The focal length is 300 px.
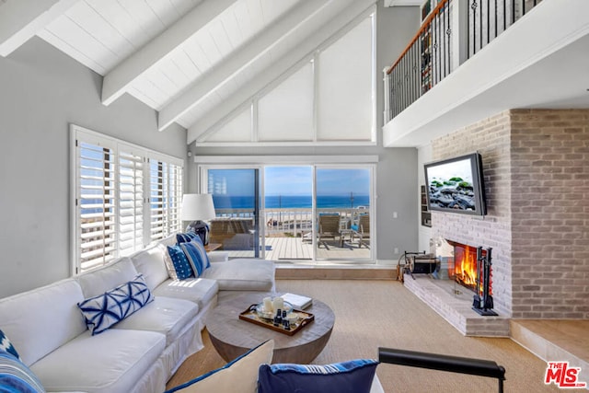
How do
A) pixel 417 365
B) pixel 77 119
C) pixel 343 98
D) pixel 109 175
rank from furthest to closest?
pixel 343 98, pixel 109 175, pixel 77 119, pixel 417 365

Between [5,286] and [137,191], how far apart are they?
5.78ft

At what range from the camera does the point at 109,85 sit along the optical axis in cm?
288

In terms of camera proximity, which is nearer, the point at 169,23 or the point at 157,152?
the point at 169,23

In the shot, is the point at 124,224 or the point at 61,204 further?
the point at 124,224

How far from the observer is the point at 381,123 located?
5355 millimetres

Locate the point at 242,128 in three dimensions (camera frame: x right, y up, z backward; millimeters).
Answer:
(-952, 1247, -5504)

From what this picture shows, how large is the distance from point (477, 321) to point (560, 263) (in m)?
0.98

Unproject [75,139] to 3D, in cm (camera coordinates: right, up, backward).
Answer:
(-181, 47, -247)

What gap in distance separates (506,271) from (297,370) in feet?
9.78

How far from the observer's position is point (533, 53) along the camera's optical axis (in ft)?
6.09

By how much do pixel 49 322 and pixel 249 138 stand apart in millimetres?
4182

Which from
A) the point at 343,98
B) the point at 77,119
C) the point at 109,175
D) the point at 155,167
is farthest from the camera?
the point at 343,98

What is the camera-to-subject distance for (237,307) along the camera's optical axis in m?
2.58

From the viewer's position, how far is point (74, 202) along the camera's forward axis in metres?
2.45

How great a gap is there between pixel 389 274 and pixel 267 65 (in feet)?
13.5

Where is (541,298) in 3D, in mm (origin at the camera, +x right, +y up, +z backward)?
(2442, -1010, -2971)

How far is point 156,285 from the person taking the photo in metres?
3.14

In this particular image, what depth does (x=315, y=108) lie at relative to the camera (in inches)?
215

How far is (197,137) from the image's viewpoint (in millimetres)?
5383

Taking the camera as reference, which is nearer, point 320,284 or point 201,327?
point 201,327

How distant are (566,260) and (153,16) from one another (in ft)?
14.8

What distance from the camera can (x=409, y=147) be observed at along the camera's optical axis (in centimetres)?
534
